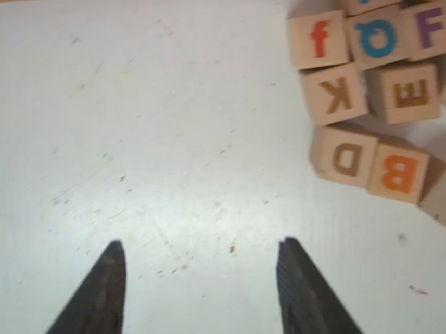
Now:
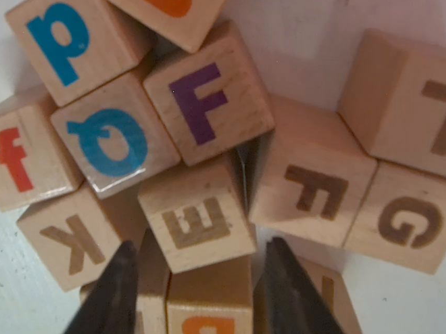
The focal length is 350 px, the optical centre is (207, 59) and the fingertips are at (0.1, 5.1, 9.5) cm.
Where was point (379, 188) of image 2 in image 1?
out of view
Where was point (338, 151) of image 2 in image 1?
out of view
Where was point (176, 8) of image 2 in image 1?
out of view
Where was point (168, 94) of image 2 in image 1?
[412, 19]
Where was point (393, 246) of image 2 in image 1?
out of view
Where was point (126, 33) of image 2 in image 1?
out of view
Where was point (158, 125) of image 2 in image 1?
[404, 34]
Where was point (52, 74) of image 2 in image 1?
out of view
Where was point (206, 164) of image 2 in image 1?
[421, 63]
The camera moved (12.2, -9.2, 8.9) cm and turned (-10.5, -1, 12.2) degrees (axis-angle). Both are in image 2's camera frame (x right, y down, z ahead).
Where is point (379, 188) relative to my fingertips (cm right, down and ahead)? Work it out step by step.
In image 1: out of view, so can't triangulate
Depth by eye ≈ 10.1 cm
Right of the camera ≈ 5.0 cm
Down from the camera ≈ 3.5 cm
From the fingertips = (right, down, depth) - fingertips = (5.0, 3.5, 10.1) - (0.1, 5.1, 9.5) = (4.9, -1.6, 0.6) cm
If I closed now, would that point be between the fingertips? maybe
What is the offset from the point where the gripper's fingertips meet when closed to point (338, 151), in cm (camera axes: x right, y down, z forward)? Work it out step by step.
In image 1: out of view, so can't triangulate
Depth by eye ≈ 10.0 cm
Right of the camera ≈ 3.7 cm
Down from the camera ≈ 2.4 cm
From the fingertips = (right, down, depth) - fingertips = (3.7, 2.4, 10.0) - (0.1, 5.1, 9.5) = (3.6, -2.7, 0.5) cm
If I closed now, would that point be between the fingertips? no
